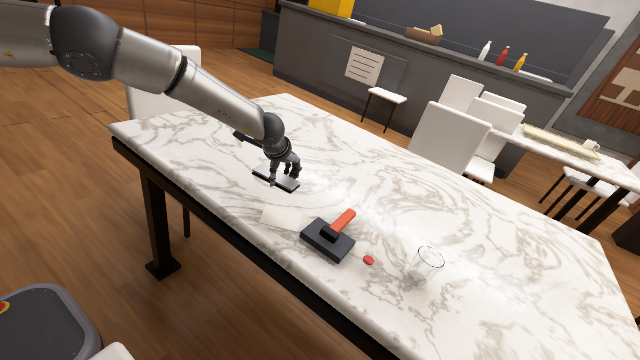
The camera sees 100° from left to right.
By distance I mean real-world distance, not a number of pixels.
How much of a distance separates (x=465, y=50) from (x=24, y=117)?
184.31 inches

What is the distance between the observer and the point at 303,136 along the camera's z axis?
1.245 meters

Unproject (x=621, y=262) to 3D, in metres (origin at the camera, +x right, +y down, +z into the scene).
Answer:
(2.714, 0.743, 2.438)

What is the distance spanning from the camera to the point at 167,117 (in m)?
1.091

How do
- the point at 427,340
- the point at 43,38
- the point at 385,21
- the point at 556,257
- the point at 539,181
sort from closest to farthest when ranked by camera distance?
the point at 43,38
the point at 427,340
the point at 556,257
the point at 539,181
the point at 385,21

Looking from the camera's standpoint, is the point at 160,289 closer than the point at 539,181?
Yes

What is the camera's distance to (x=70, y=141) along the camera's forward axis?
6.582 feet

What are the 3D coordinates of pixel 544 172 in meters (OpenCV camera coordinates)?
(3.251, -0.109, 3.923)

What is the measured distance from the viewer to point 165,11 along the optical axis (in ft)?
14.026

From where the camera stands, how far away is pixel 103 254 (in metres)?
1.359

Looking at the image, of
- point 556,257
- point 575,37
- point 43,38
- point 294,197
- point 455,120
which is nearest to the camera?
point 43,38

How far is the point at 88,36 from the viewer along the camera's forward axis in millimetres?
327

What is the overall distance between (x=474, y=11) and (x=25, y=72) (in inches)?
202.34

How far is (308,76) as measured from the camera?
4.341 metres

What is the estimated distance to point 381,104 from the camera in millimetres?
3822

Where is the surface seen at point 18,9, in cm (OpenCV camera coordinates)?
(-34.4, -19.5, 30.9)

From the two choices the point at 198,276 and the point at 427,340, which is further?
the point at 198,276

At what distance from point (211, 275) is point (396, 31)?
410.3cm

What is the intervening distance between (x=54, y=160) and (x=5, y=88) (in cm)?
132.7

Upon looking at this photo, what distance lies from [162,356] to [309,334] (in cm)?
61.1

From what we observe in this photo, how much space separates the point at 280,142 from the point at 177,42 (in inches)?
205.65

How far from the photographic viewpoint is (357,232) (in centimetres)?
80.1

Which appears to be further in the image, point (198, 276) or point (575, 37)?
point (575, 37)
